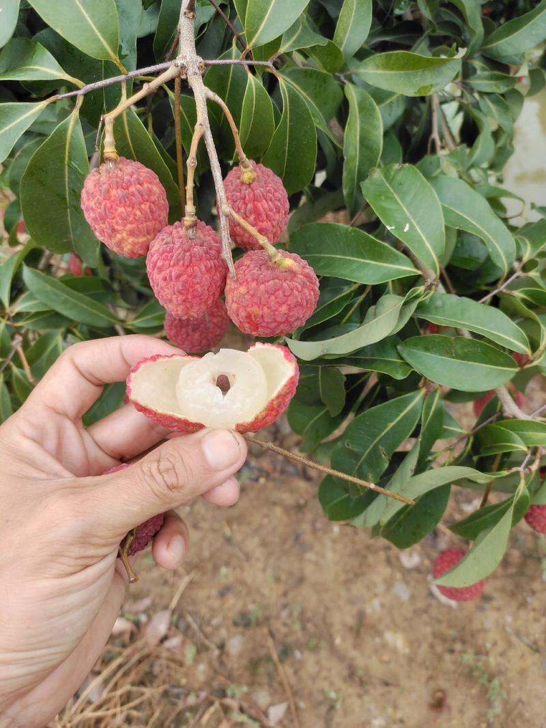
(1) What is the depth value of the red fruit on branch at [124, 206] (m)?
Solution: 0.269 m.
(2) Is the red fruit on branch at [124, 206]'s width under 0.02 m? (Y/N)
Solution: N.
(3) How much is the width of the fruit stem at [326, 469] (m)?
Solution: 0.002 m.
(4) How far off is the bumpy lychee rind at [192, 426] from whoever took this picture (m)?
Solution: 0.285 m.
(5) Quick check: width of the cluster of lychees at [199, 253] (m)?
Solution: 0.089 m.
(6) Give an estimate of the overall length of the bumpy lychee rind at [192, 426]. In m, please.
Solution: 0.058 m.
